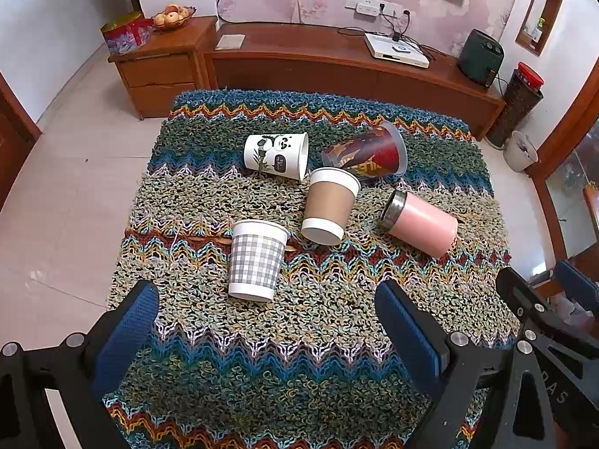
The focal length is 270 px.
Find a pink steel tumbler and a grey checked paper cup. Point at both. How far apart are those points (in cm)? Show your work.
Pink steel tumbler: pixel (410, 219), depth ≈ 31.7 cm
Grey checked paper cup: pixel (259, 243), depth ≈ 30.3 cm
Difference in the image plane ≈ 19.8 cm
Depth difference = 31.7 - 30.3 = 1.4 cm
Straight-line distance = √(difference in the image plane² + depth difference²) = √(19.8² + 1.4²) = 19.8 cm
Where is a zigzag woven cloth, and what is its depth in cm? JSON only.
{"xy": [296, 387], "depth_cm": 27.4}
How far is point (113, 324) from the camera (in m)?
0.08
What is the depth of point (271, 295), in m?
0.30
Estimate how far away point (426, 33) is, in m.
1.18
